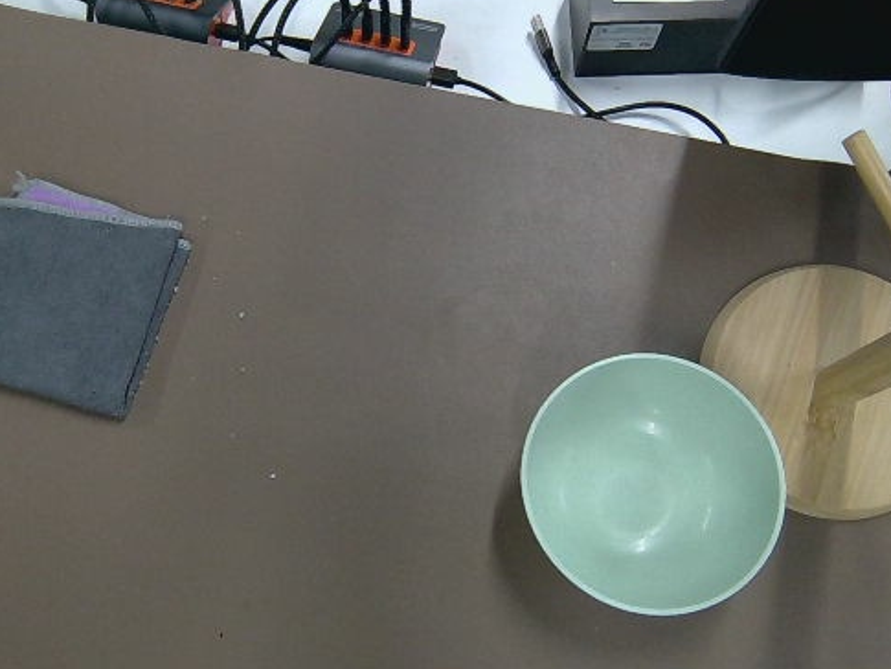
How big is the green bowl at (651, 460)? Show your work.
Physical size ≈ 13.3 cm
Edges: (557, 388), (748, 579)
Size in pixels = √((748 − 557)² + (579 − 388)²) = 270 px
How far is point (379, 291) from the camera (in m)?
0.522
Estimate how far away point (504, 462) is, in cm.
49.4
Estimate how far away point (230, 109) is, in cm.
55.5
